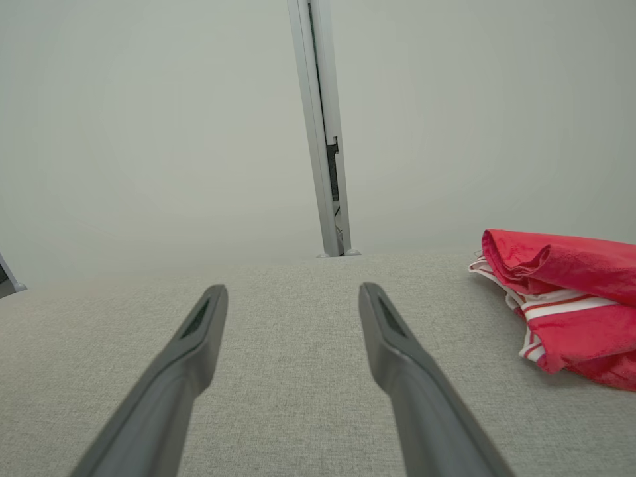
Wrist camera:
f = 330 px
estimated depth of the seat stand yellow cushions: No seat stand yellow cushions in this image
distance camera to pixel (179, 412): 0.061 m
the garment distance from viewpoint: 0.237 m
